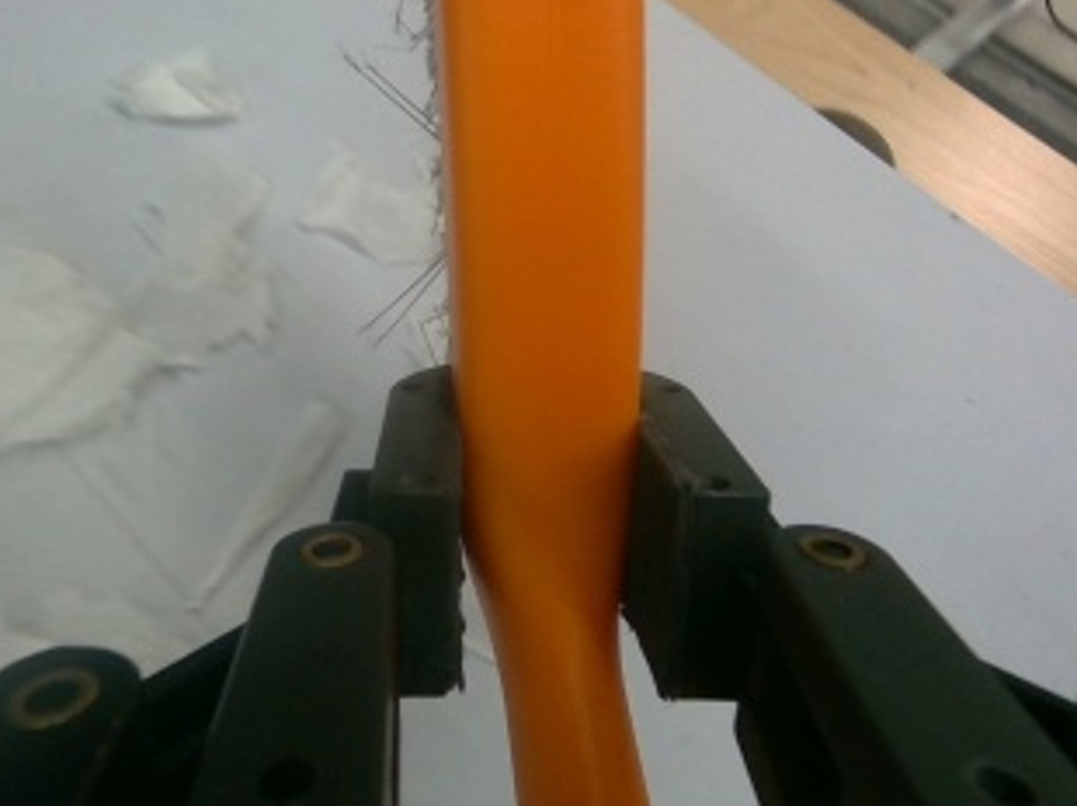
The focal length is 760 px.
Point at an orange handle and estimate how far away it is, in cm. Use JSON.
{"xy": [536, 29], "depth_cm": 7.7}
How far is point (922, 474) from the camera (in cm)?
24.4
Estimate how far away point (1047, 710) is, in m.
0.06
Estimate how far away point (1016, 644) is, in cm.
22.4
